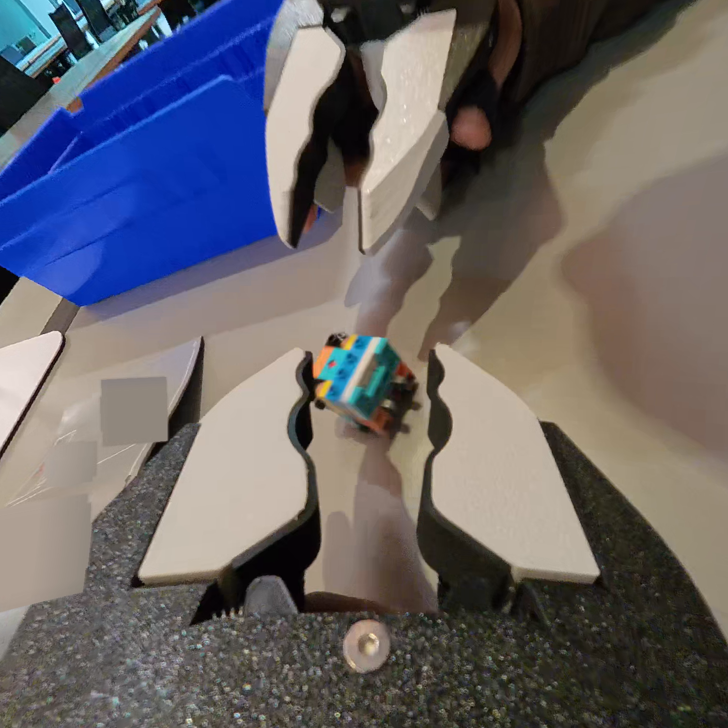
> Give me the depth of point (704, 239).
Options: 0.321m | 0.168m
0.168m
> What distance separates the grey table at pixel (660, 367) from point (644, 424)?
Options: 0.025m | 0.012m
0.025m
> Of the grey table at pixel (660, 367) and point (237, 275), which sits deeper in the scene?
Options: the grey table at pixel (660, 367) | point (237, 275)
point (237, 275)
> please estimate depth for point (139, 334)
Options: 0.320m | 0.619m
0.320m
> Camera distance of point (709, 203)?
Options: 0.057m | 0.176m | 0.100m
0.176m
